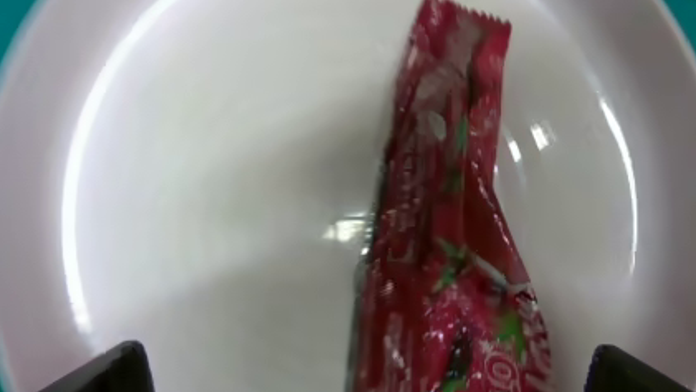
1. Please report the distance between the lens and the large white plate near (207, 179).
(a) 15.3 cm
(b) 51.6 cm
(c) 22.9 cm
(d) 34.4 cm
(a) 15.3 cm
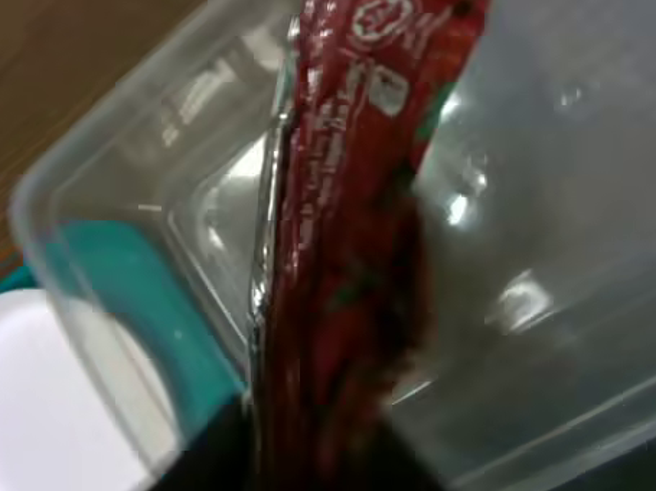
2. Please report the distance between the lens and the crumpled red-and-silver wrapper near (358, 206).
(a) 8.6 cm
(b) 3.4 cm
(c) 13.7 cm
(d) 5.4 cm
(a) 8.6 cm
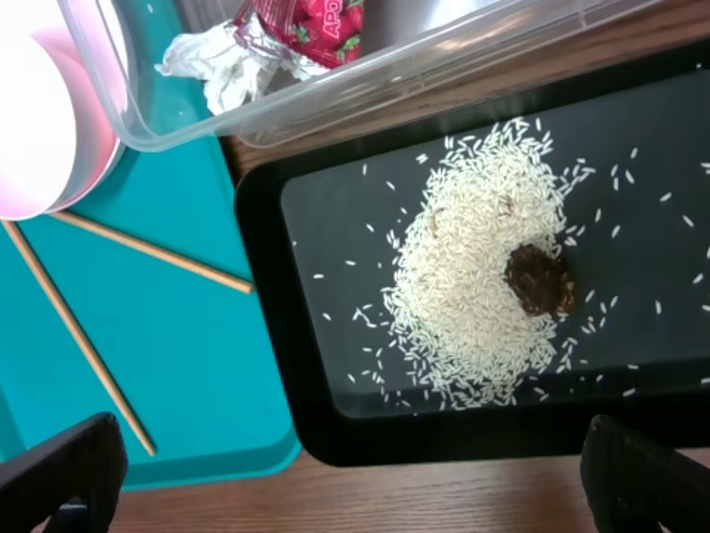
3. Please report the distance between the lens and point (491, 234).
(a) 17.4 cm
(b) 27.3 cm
(b) 27.3 cm
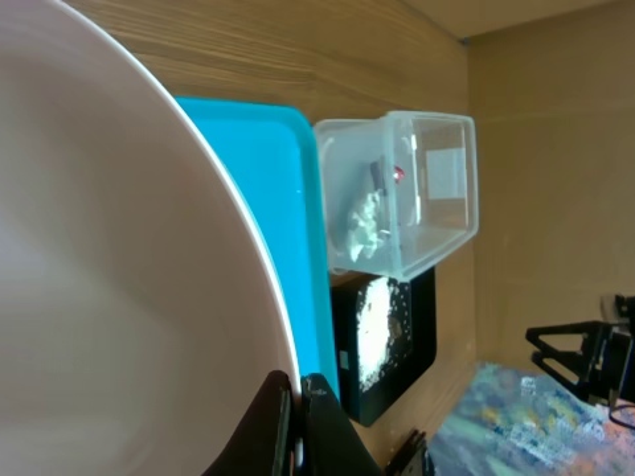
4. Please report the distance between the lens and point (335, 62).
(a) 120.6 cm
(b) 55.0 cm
(b) 55.0 cm
